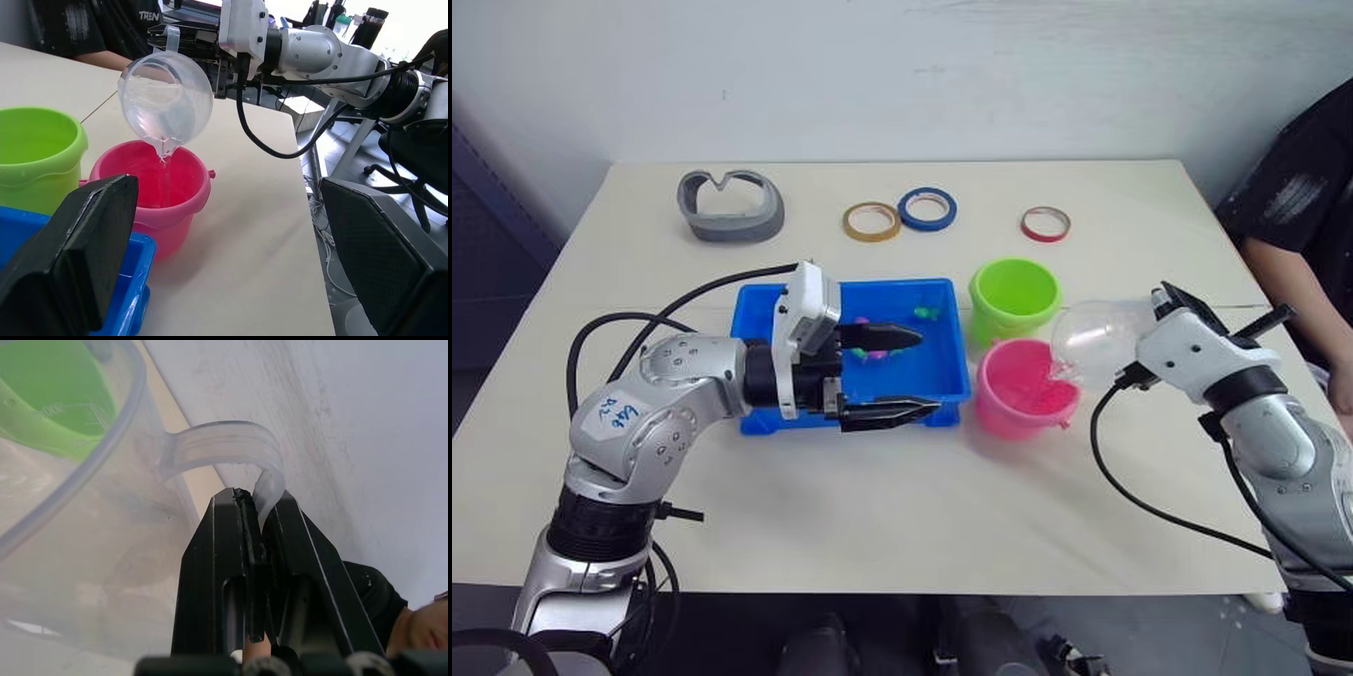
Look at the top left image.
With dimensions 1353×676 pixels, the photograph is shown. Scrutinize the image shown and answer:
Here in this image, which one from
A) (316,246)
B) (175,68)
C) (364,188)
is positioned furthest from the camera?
(316,246)

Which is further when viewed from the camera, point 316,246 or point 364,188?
point 316,246

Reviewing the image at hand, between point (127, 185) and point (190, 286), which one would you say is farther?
point (190, 286)

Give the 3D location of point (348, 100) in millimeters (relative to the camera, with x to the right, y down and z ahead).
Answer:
(161, -82, 342)

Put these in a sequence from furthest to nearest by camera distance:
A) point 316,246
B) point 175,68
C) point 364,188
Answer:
point 316,246 > point 175,68 > point 364,188

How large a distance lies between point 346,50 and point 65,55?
0.83 metres

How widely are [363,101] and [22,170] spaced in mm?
372

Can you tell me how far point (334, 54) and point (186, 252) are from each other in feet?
0.91

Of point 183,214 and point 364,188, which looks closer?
point 364,188

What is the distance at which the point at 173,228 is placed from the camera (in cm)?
27.1

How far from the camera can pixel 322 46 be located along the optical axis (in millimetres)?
299

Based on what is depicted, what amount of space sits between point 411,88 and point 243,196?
0.25 metres

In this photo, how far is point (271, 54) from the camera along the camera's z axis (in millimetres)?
299

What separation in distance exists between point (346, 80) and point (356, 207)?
271 mm

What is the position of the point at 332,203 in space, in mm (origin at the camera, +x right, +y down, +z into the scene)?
(38, 13, 93)

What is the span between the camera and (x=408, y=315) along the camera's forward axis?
0.201 ft

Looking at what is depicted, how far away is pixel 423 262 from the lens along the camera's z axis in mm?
57

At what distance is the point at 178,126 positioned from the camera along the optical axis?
273mm

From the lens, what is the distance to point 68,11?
0.79 m

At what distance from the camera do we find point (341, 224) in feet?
0.28

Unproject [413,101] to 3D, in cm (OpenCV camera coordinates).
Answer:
(23.0, -7.7, 32.1)

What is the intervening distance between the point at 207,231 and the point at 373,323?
0.920 ft

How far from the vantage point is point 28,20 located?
2.681ft
